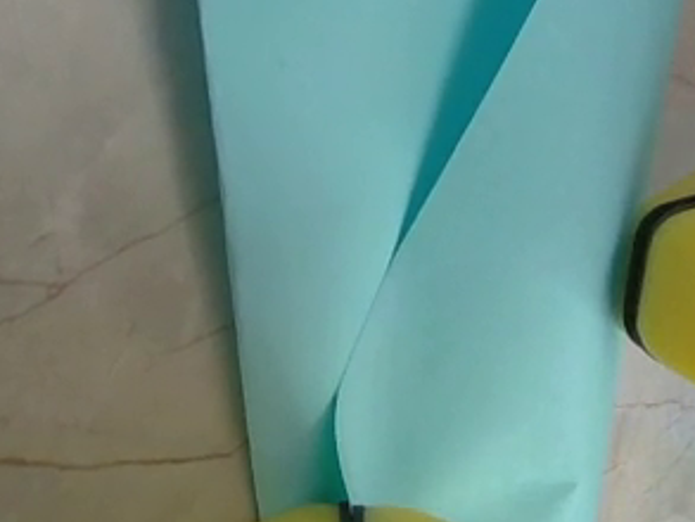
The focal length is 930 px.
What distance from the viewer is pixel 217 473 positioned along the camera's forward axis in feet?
0.267

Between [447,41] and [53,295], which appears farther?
[447,41]

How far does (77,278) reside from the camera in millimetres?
64

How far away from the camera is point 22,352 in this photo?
6.2 cm

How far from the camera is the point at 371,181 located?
0.268 feet

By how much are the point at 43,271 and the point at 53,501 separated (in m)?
0.018

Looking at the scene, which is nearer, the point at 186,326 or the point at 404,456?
the point at 186,326

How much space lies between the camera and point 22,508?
66 mm

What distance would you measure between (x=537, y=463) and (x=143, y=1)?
7.5 cm

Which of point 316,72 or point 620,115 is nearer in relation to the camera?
point 316,72

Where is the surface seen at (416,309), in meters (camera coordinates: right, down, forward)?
(0.007, 0.005, 0.091)

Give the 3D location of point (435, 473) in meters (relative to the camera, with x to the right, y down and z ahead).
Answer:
(0.009, 0.022, 0.100)

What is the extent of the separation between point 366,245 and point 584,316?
0.037 m

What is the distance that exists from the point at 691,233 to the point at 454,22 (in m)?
0.032

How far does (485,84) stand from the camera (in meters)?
0.088

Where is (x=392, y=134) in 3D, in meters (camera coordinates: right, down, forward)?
(0.004, -0.011, 0.082)

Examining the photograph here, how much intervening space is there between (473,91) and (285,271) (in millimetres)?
26

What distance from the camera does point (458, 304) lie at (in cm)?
9.5

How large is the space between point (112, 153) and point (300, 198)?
0.70 inches

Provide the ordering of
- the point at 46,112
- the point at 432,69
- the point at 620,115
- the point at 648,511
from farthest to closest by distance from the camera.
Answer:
1. the point at 648,511
2. the point at 620,115
3. the point at 432,69
4. the point at 46,112

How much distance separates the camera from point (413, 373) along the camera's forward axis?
93mm

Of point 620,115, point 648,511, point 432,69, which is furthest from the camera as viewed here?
point 648,511

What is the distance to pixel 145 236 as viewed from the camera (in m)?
0.068
